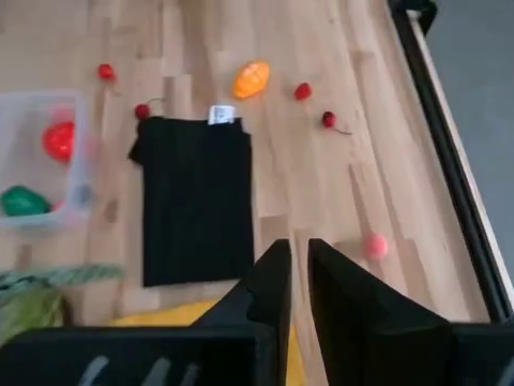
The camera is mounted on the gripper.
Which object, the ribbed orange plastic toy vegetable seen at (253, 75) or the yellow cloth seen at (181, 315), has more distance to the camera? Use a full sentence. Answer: From the camera's viewpoint, the farther of the ribbed orange plastic toy vegetable seen at (253, 75) and the yellow cloth seen at (181, 315) is the ribbed orange plastic toy vegetable.
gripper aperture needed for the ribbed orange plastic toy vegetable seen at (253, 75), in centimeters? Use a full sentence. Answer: The span of the ribbed orange plastic toy vegetable seen at (253, 75) from edge to edge is 4.5 centimeters.
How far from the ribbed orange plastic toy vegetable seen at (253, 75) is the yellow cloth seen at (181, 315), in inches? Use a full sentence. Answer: The direct distance between the yellow cloth seen at (181, 315) and the ribbed orange plastic toy vegetable seen at (253, 75) works out to 13.9 inches.
